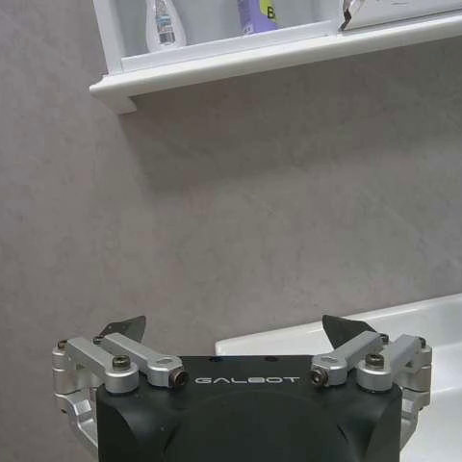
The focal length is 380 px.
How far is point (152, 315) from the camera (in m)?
0.523
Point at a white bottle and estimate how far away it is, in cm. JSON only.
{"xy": [166, 34], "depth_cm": 45.6}
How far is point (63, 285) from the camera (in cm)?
57.2
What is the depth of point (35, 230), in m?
0.558
